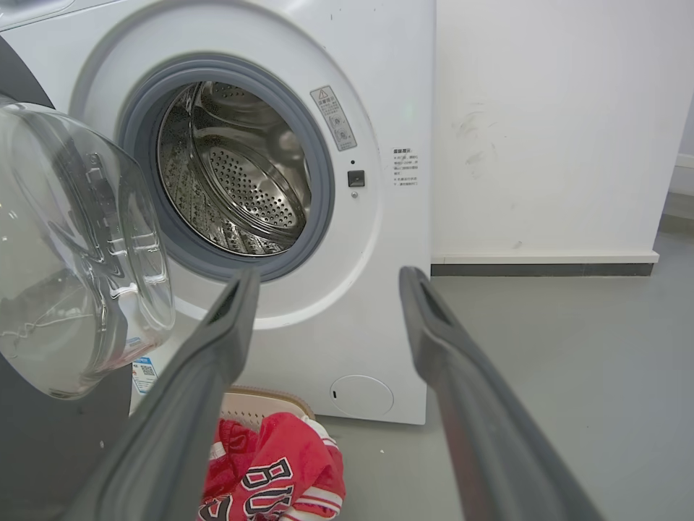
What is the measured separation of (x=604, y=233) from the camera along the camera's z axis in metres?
1.060

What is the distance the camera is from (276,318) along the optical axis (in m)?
0.603

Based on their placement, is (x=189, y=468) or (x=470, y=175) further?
(x=470, y=175)

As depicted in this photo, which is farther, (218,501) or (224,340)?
(218,501)

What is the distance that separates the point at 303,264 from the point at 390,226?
15.3 cm

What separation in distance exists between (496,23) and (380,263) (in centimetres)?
73.4

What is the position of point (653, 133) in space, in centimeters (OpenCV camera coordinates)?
(76.6, -31.7, 91.5)

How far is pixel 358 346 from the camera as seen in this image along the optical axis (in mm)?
594

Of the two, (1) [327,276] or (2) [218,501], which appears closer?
(2) [218,501]

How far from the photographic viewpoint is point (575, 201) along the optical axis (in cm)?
103.0

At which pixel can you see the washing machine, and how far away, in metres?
(384,218), 0.482 metres

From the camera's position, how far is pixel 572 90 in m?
0.901

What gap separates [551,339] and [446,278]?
365 millimetres

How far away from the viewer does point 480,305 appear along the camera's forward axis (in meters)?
1.038

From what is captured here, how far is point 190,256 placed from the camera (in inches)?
23.36

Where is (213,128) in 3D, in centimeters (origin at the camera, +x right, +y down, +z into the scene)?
(-33.0, -32.6, 85.7)

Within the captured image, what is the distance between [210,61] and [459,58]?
70.4 centimetres

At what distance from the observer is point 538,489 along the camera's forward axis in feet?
0.183
